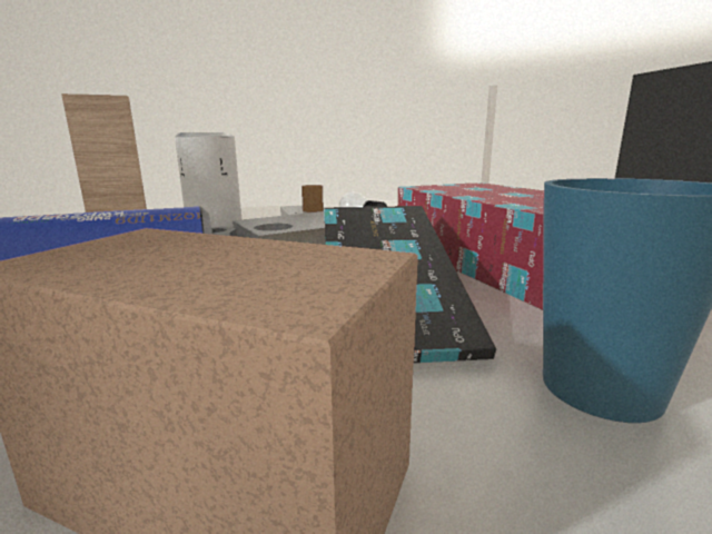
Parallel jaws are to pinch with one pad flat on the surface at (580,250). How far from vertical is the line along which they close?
About 83°

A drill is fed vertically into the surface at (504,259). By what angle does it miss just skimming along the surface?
About 0°

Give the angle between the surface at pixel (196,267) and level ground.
About 0°

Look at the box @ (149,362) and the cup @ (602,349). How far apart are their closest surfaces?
About 7.2 cm

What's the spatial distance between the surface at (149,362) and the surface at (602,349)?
About 15.6 cm

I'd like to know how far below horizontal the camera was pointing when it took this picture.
About 17°

